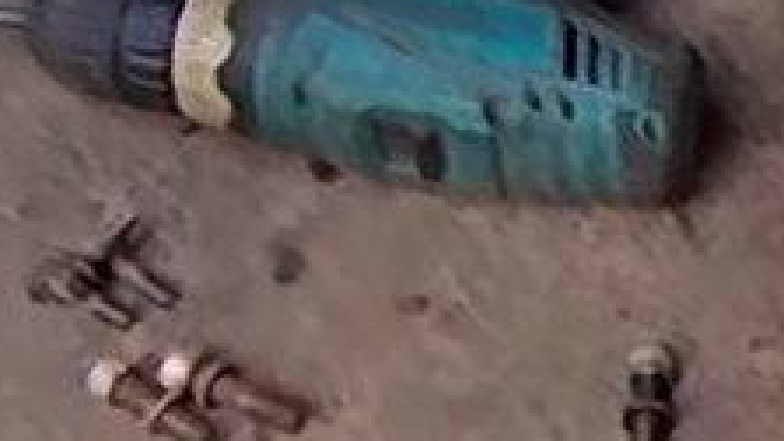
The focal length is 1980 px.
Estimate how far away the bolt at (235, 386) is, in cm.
51.0
